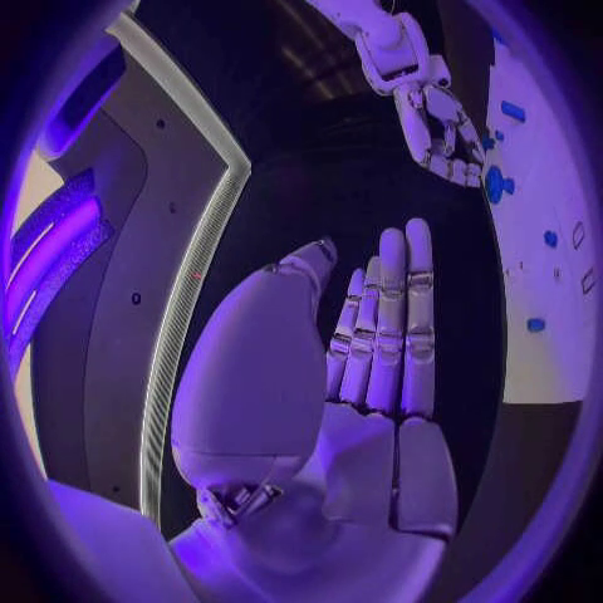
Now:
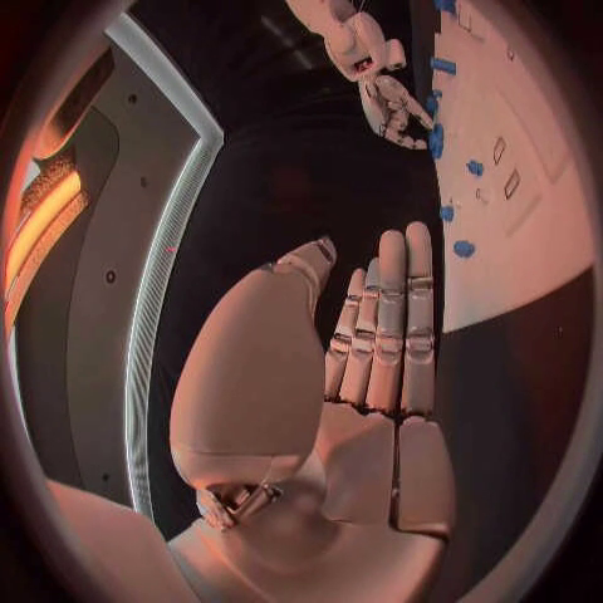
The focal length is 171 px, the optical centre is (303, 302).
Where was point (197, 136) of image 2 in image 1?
[225, 165]
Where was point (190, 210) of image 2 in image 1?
[218, 238]
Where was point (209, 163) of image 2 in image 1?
[237, 193]
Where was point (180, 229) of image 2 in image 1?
[207, 257]
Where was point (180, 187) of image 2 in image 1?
[208, 215]
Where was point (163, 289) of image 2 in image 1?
[189, 316]
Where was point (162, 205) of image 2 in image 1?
[190, 231]
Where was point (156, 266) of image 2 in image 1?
[182, 293]
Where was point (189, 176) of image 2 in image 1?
[217, 204]
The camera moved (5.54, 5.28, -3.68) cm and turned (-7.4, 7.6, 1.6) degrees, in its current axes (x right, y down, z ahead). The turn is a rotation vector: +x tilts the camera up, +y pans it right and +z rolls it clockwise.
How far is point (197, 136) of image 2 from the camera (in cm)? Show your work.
Match in image 1: (225, 165)
Lens distortion: too large to triangulate
Estimated depth ≈ 111.5 cm
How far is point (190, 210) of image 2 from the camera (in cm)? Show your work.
Match in image 1: (218, 238)
Lens distortion: too large to triangulate
Estimated depth ≈ 115.2 cm
